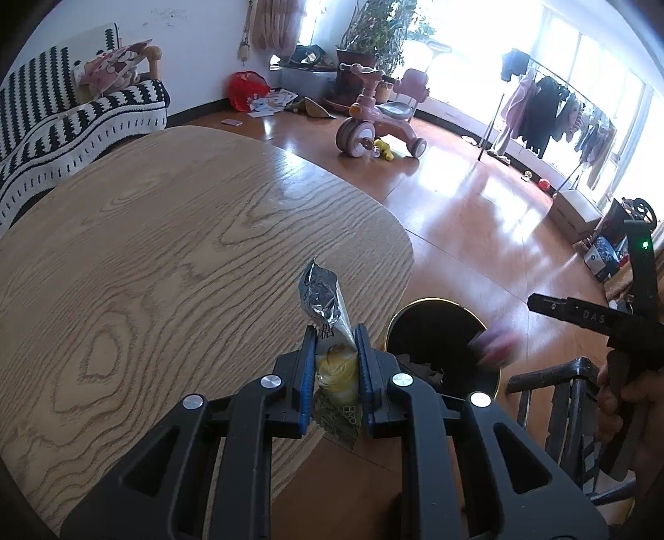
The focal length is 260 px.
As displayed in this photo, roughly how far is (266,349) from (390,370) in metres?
0.092

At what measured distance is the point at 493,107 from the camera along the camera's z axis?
79.74 inches

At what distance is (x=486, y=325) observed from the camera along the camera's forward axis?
2.459 ft

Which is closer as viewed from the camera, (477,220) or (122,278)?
(122,278)

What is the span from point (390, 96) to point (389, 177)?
133.8 cm

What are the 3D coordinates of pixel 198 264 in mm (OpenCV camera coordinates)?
(-108, -3, 184)

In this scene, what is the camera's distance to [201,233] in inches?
8.08

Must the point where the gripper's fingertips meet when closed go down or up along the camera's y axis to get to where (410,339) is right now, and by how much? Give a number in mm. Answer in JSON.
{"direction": "down", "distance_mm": 123}

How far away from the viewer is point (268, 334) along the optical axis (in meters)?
0.160

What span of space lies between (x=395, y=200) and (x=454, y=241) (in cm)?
32.5

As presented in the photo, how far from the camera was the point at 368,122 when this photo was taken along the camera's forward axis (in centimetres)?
120.3

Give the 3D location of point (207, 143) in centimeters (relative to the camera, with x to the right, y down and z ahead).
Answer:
(-19.3, -19.3, 32.2)

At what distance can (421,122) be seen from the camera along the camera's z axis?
2.374 m

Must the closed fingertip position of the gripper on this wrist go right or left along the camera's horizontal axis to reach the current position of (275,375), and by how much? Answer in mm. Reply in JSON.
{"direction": "left", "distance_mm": 19}

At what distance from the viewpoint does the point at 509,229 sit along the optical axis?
4.031 ft

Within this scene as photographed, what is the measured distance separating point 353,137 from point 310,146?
11.47 inches

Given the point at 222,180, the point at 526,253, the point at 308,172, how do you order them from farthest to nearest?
1. the point at 526,253
2. the point at 308,172
3. the point at 222,180

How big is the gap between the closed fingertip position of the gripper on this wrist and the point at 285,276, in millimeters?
78

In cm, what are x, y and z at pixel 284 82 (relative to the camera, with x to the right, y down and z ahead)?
(-46.9, -179.2, 193.1)

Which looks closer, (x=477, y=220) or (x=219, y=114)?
(x=477, y=220)

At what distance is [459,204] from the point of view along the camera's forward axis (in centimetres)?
124.9

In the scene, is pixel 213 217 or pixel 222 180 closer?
pixel 213 217

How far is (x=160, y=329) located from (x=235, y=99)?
213.0 cm

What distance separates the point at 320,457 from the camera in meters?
0.437

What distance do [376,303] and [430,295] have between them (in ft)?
2.188

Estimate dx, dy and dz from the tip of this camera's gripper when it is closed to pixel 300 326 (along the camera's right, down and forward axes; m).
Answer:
(-0.022, 0.004, 0.038)

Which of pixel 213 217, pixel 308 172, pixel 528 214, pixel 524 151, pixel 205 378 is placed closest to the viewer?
pixel 205 378
